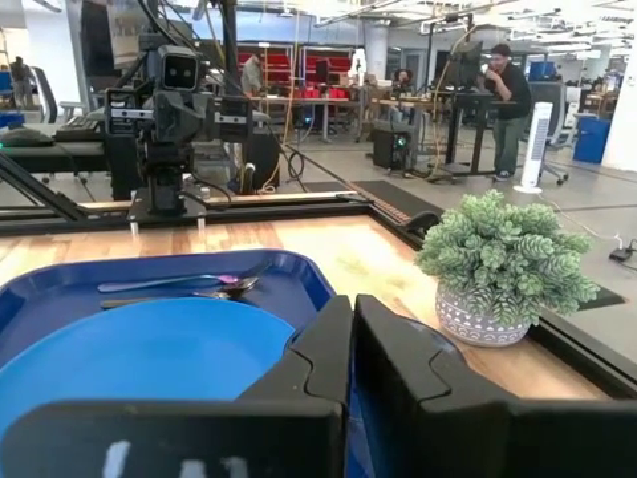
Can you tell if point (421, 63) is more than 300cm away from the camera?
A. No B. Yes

B

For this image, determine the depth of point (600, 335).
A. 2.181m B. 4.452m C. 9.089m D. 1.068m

A

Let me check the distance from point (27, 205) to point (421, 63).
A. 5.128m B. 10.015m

A

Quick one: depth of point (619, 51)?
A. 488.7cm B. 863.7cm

A

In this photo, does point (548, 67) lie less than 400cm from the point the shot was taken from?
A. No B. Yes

A

